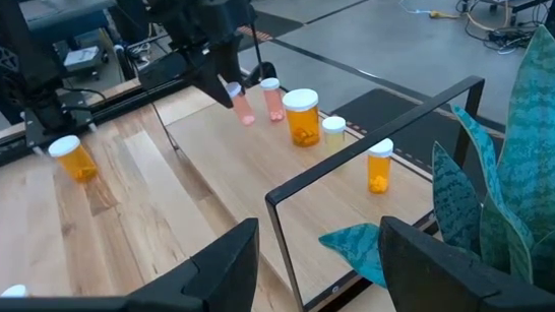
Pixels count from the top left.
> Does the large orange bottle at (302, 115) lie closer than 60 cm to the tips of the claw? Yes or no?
yes
